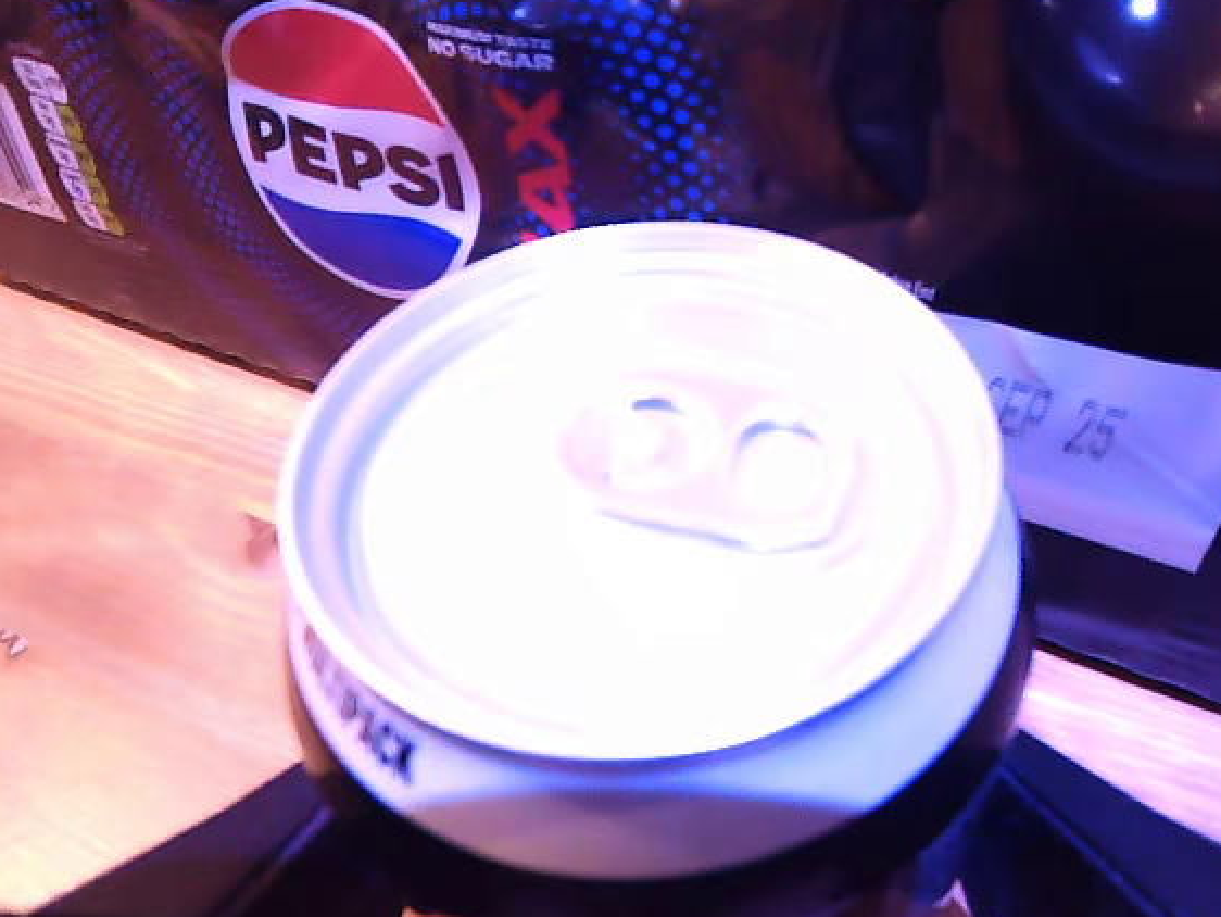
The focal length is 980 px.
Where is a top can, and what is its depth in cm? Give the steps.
Location: (642, 494)
Opposite edges: (281, 492), (1000, 492)
Size in the image = 1000 − 281 = 719 px
Actual size ≈ 6.0 cm
Distance from the camera = focal length × actual size ÷ size in the image = 980 × 6.0 ÷ 719 = 8.2 cm
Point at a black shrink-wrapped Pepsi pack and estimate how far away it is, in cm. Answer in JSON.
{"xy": [1100, 174], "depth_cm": 12.6}
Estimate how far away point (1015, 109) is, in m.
0.126
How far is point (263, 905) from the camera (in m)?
0.085
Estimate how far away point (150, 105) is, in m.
0.207
